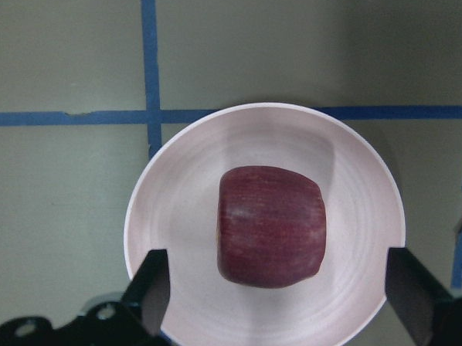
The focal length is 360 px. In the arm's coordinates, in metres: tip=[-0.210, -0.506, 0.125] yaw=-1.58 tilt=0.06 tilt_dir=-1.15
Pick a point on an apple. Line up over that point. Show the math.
Apple: pixel (271, 223)
Spot straight below the gripper: (269, 232)
Error right in the image ≈ 0.001 m
Error up in the image ≈ 0.004 m
Image right, in the arm's axes = (cos(yaw), sin(yaw)) = (cos(-1.58), sin(-1.58)) = (-0.009, -1.000)
Image up, in the arm's axes = (-sin(yaw), cos(yaw)) = (1.000, -0.009)
Move = error right × image right + error up × image up = 0.001 × (-0.009, -1.000) + 0.004 × (1.000, -0.009) = (0.004, -0.001) m
New position = tip + move = (-0.210, -0.506) + (0.004, -0.001) = (-0.206, -0.507) m
Length of the move = √(0.004² + (-0.001)²) = 0.004 m
Lined up before moving (within 0.02 m)? 0.004 < 0.02, so yes
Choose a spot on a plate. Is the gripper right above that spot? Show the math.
Plate: pixel (183, 188)
Spot straight below the gripper: (269, 232)
Error right in the image ≈ -0.056 m
Error up in the image ≈ 0.009 m
Image right, in the arm's axes = (cos(yaw), sin(yaw)) = (cos(-1.58), sin(-1.58)) = (-0.009, -1.000)
Image up, in the arm's axes = (-sin(yaw), cos(yaw)) = (1.000, -0.009)
Move = error right × image right + error up × image up = -0.056 × (-0.009, -1.000) + 0.009 × (1.000, -0.009) = (0.010, 0.056) m
New position = tip + move = (-0.210, -0.506) + (0.010, 0.056) = (-0.200, -0.450) m
Length of the move = √(0.010² + 0.056²) = 0.057 m
Lined up (within 0.02 m)? 0.057 ≥ 0.02, so no
